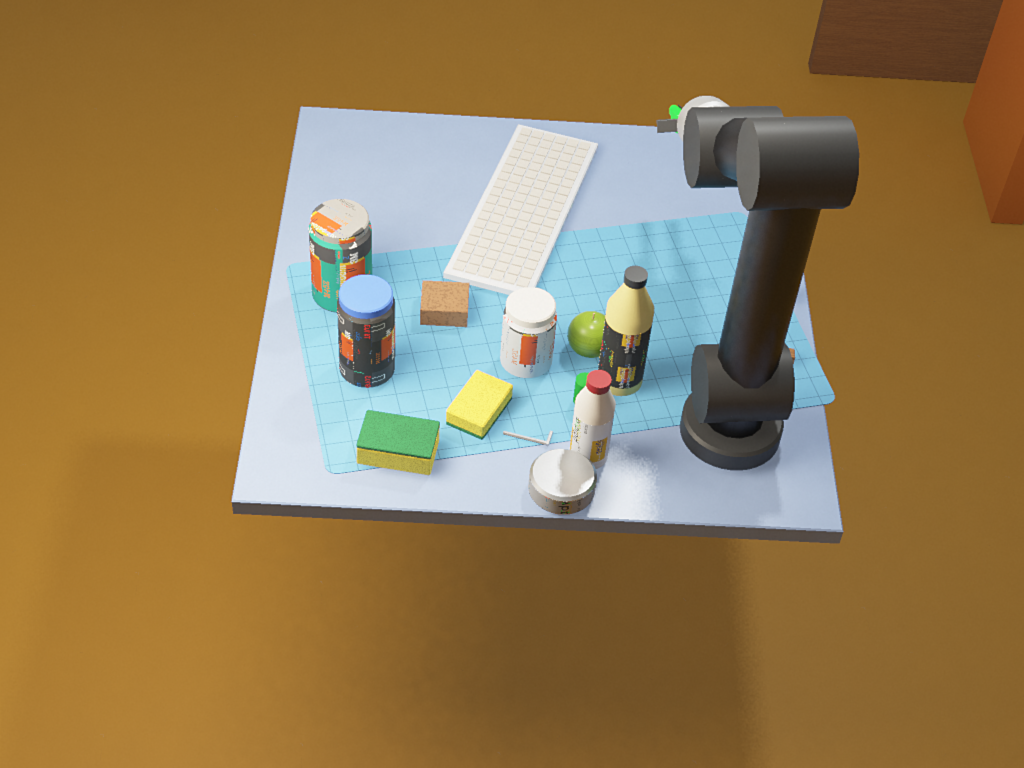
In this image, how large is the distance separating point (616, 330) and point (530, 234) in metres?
0.323

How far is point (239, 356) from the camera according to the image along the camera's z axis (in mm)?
3162

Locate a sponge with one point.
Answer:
[479, 404]

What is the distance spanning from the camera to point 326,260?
6.999 ft

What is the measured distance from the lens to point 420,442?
79.15 inches

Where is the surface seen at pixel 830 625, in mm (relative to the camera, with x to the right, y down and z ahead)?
(560, 425, 2807)

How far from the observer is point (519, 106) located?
3.752 m

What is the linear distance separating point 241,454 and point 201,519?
894 mm

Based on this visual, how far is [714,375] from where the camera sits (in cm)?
197.4

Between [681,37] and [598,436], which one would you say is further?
[681,37]

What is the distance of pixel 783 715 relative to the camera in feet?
8.788

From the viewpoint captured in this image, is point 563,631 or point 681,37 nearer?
point 563,631

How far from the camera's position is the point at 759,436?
205.4cm

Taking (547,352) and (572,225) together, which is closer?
(547,352)

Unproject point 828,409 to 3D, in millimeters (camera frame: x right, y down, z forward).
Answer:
(626, 50, 3155)

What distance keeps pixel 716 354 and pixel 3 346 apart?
1.707 metres

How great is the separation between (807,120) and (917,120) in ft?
7.205

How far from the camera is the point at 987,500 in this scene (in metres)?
3.020
